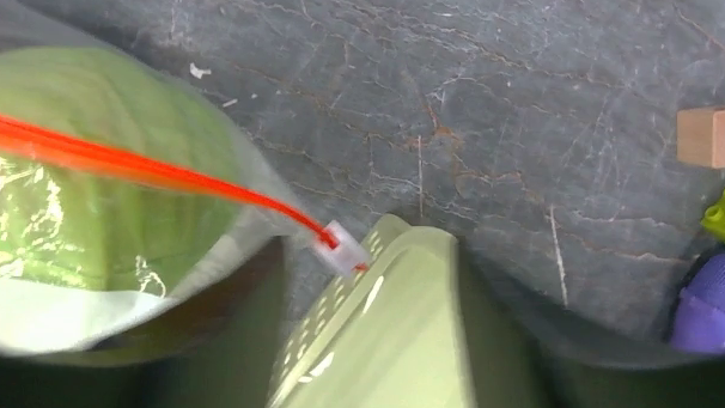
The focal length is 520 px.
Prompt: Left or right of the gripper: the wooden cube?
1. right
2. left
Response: 1.

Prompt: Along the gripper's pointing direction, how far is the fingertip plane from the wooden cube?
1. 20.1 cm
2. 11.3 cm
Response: 2.

